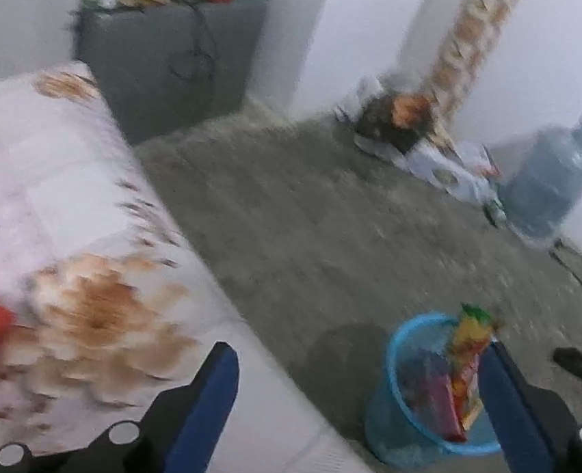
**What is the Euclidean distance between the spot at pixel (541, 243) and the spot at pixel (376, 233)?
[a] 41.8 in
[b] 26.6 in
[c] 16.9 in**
[b]

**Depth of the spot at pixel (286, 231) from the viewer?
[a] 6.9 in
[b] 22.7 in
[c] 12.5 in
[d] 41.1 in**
[d]

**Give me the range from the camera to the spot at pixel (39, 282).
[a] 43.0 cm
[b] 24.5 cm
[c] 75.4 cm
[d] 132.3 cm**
[b]

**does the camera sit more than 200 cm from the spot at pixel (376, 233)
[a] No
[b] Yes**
[a]

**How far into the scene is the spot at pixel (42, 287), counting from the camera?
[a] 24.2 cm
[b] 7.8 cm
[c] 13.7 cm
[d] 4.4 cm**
[a]

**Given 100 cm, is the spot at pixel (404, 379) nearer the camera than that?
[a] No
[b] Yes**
[b]

